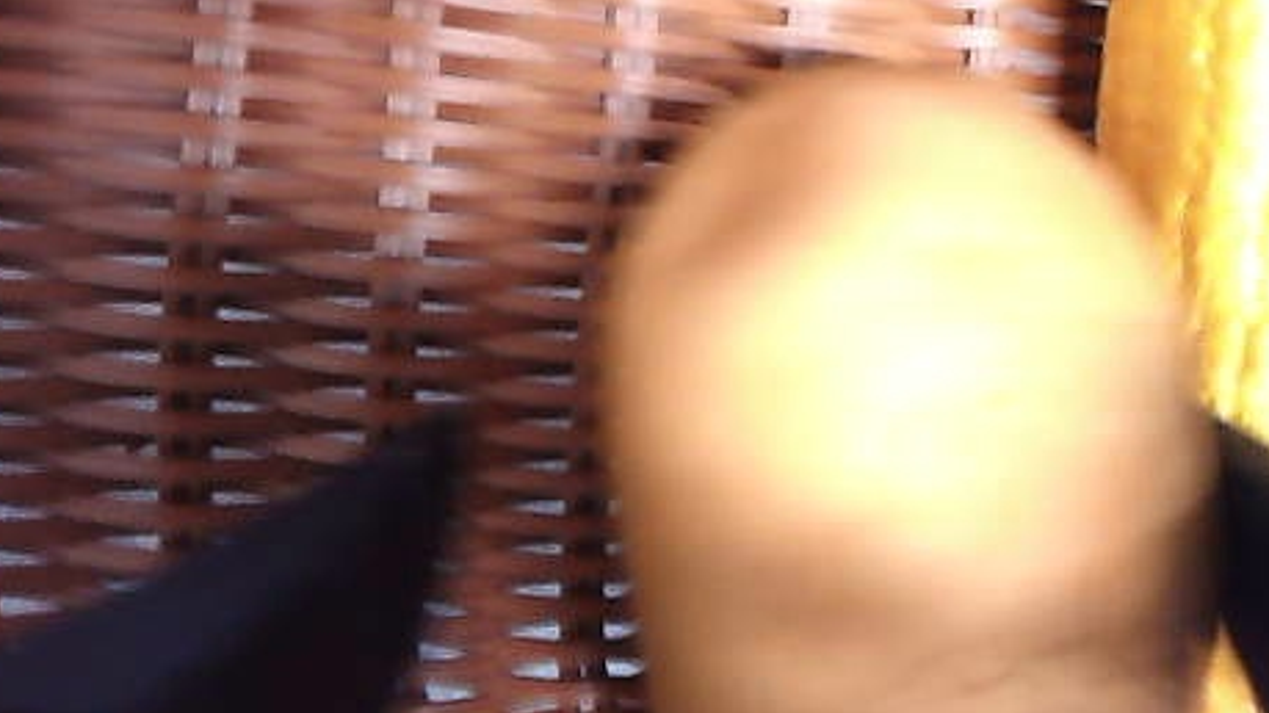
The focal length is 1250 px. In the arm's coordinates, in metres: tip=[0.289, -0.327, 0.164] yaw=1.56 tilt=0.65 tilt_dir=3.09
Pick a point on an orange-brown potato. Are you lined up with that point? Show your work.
Orange-brown potato: pixel (910, 471)
Where the gripper would land if lowered vertically: (819, 446)
Gap right in the picture: about 0.006 m
Gap up in the picture: about -0.006 m
Picture right, in the arm's axes = (cos(yaw), sin(yaw)) = (cos(1.56), sin(1.56)) = (0.011, 1.000)
Picture up, in the arm's axes = (-sin(yaw), cos(yaw)) = (-1.000, 0.011)
Move = gap right * picture right + gap up * picture up = 0.006 * (0.011, 1.000) + (-0.006) * (-1.000, 0.011) = (0.006, 0.006) m
New position = tip + move = (0.289, -0.327) + (0.006, 0.006) = (0.295, -0.321) m
Length of the move = sqrt(0.006^2 + 0.006^2) = 0.008 m
Lined up (within 0.02 m)? 0.008 < 0.02, so yes
